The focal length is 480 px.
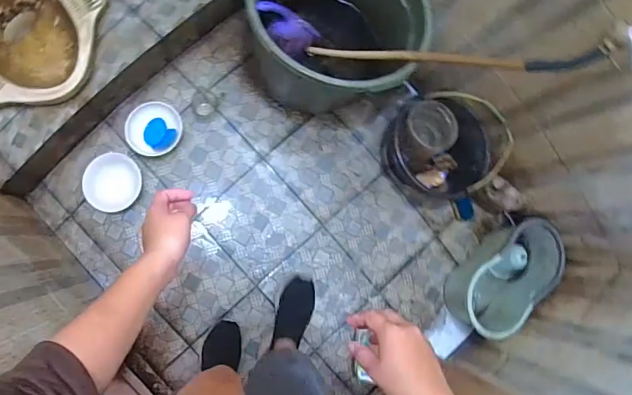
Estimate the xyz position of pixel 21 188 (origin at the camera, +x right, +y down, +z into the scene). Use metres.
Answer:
(-0.762, -0.057, 1.097)

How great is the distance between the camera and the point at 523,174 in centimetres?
126.3

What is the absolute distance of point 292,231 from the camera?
1.356 meters

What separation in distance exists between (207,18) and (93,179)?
1.883ft

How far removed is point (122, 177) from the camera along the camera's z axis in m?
1.232

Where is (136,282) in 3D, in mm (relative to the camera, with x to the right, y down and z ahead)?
(-177, 81, 446)

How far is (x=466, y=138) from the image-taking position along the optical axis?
133.3 centimetres

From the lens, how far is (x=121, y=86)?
4.208 feet

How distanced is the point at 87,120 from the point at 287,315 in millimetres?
793

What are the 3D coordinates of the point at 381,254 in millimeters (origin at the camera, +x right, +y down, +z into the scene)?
(194, 165, 1414)

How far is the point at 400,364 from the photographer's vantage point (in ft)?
1.423

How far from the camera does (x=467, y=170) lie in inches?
54.35

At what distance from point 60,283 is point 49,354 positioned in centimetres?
72.6

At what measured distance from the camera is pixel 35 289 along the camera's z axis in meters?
0.820

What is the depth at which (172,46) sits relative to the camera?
1.310 metres
